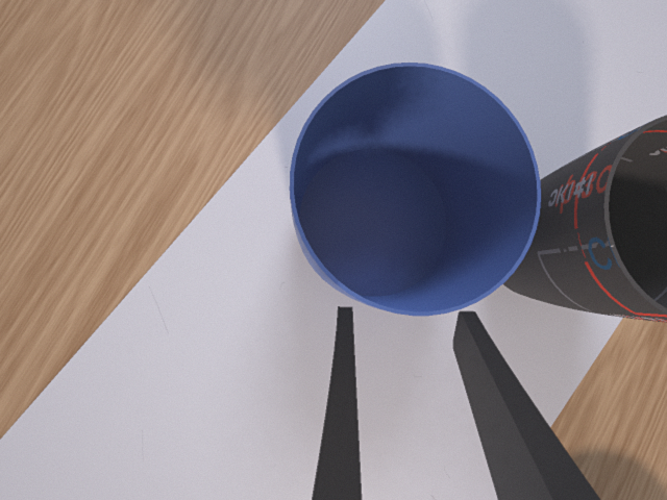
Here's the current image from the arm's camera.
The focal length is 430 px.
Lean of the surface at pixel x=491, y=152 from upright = 2 deg
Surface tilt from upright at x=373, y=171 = 90 deg
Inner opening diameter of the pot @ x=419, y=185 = 10.9 cm
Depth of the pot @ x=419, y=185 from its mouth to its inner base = 9.7 cm
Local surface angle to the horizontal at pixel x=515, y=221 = 88 deg
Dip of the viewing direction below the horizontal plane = 82 deg
